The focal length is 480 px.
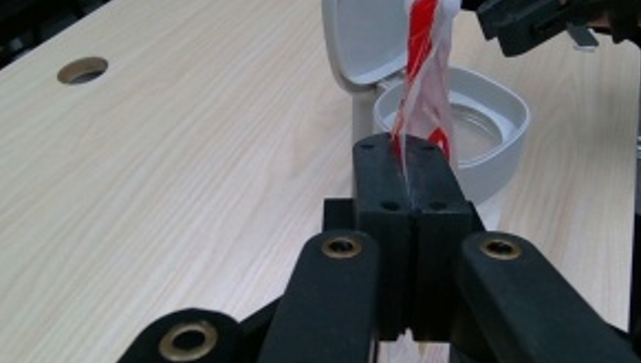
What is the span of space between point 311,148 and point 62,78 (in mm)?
281

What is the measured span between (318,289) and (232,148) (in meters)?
0.34

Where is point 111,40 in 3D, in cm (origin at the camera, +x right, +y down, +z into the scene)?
(-22.6, -15.4, 53.8)

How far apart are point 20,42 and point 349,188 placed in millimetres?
1500

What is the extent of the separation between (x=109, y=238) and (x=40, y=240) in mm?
49

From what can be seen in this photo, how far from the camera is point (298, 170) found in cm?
37.8

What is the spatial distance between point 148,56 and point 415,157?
1.532ft

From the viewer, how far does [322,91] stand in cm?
44.5

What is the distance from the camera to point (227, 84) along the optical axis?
1.520 feet

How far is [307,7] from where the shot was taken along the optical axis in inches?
21.92

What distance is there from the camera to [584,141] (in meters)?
0.37

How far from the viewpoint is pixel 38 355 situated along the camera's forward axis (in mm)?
293

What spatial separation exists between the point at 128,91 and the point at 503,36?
0.35 m

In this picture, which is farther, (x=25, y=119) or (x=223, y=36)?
(x=223, y=36)

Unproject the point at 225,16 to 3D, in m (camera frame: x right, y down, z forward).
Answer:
(-0.107, -0.190, 0.556)

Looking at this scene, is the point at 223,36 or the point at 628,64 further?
the point at 223,36

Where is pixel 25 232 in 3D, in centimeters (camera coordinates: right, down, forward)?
(-20.9, 3.6, 35.9)

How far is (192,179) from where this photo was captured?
0.38 metres

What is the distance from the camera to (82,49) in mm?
530

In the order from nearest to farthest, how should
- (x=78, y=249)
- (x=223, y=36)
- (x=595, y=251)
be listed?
(x=595, y=251) → (x=78, y=249) → (x=223, y=36)

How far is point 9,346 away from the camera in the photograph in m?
0.30

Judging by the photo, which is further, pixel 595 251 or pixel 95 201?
pixel 95 201

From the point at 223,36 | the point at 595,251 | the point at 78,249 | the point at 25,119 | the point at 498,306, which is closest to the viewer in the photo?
the point at 498,306
